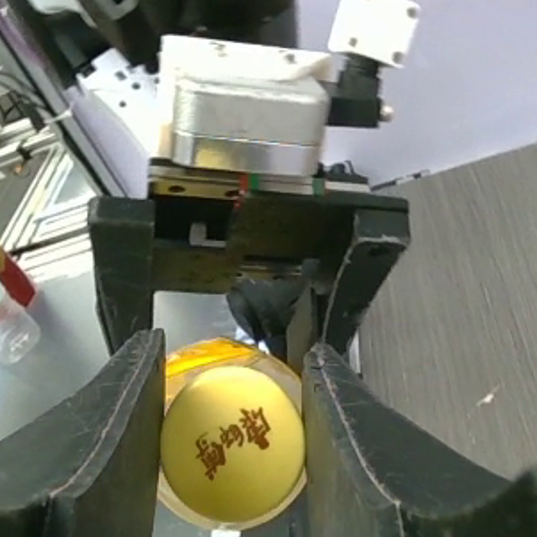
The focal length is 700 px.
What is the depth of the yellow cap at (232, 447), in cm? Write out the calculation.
Real size ~ 3.0 cm
Edges: (232, 366), (232, 527)
Size in the image = 527 - 366 = 161 px
Depth = focal length * real size / size in the image = 700 * 3.0 / 161 = 13.0 cm
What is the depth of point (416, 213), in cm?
74.0
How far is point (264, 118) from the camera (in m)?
0.185
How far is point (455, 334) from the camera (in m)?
0.598
